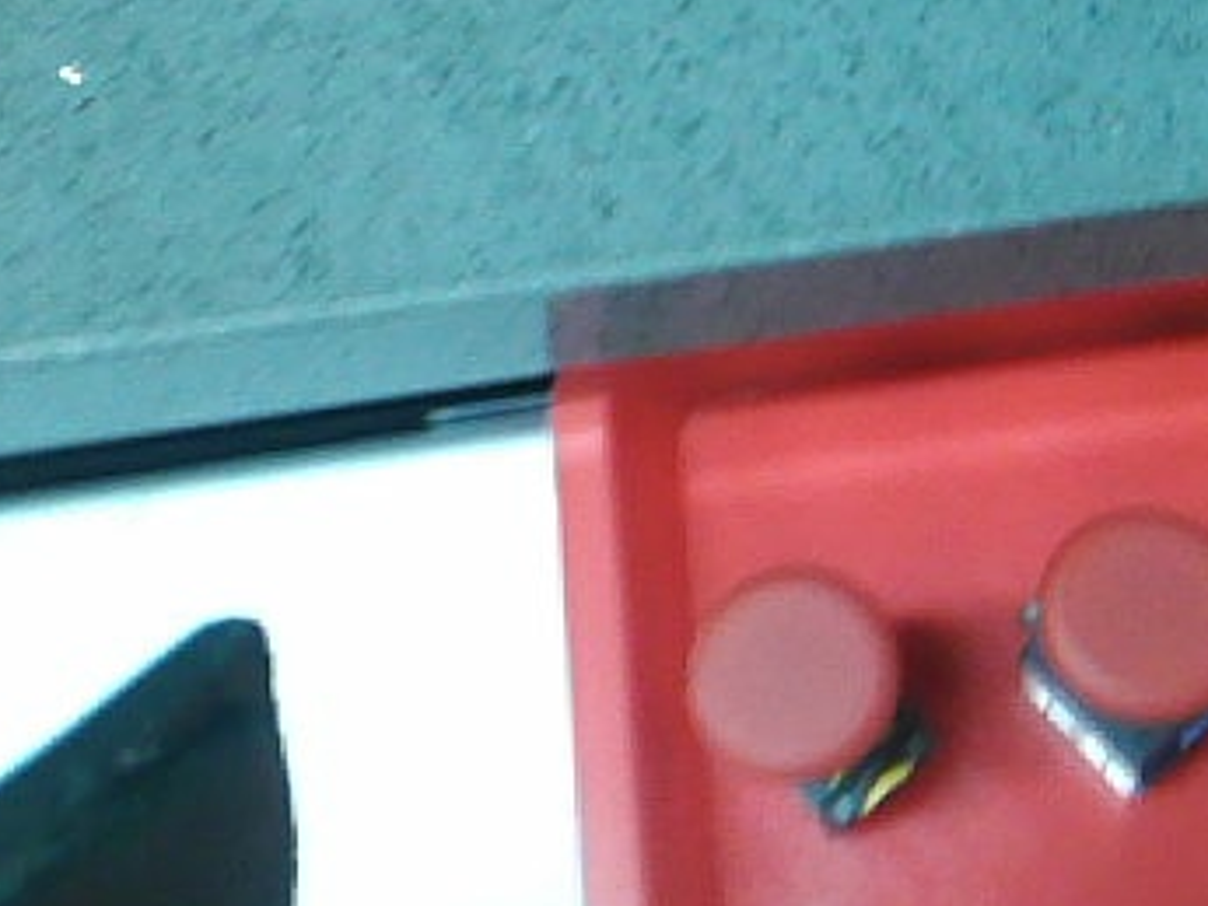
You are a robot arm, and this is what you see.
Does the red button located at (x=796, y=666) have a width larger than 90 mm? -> no
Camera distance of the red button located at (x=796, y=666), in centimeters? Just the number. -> 30.1
